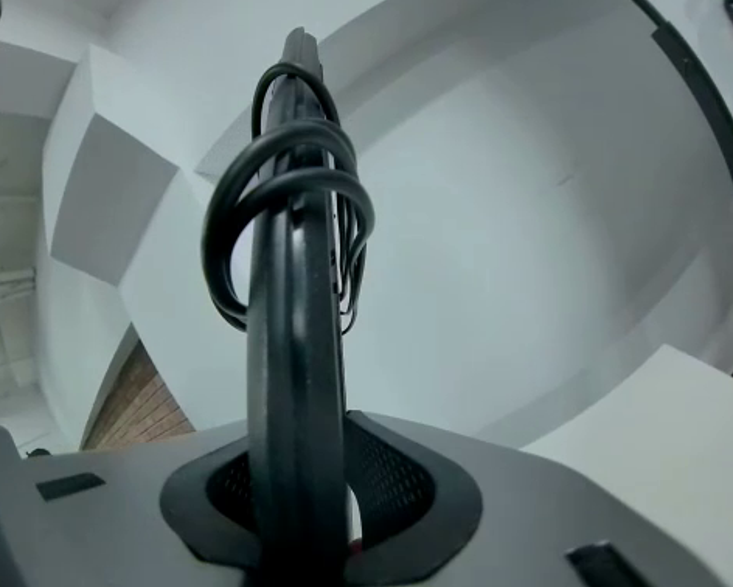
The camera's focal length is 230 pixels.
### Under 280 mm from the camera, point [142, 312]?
no

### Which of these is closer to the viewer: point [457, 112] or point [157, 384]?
point [457, 112]

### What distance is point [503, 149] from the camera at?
~394 mm

